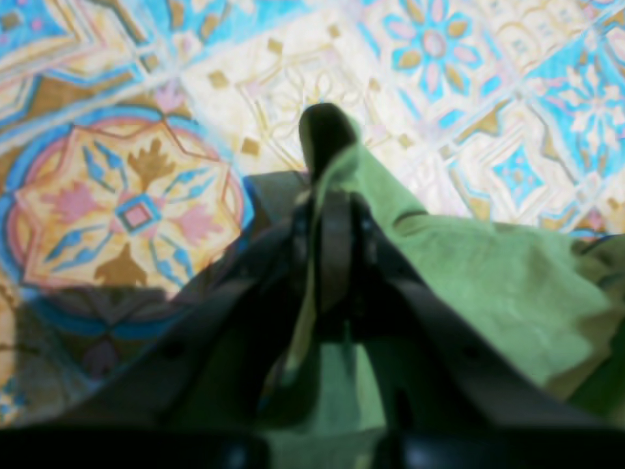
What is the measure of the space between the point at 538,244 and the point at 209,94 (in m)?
0.174

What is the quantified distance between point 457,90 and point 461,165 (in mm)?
45

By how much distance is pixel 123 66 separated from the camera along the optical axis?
0.484ft

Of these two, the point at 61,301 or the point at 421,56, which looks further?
the point at 421,56

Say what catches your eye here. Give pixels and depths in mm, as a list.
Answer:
- tabletop (121, 208): 137 mm
- t-shirt (492, 281): 167 mm

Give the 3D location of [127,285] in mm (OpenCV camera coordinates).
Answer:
(-67, 19, 132)

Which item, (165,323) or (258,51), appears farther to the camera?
(258,51)

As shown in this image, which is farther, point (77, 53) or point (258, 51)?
point (258, 51)

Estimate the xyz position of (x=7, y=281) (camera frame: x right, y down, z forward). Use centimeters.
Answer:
(-10.2, 1.6, 12.3)

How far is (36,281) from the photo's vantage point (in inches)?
4.93

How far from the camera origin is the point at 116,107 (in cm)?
14.4

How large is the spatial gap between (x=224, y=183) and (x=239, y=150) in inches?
0.64

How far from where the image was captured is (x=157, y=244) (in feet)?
0.453

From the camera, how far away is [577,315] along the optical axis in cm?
17.6

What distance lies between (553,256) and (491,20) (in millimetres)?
151

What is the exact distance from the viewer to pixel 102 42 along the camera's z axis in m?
0.147

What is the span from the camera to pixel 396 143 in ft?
0.583

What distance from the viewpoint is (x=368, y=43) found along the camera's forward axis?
0.186 m
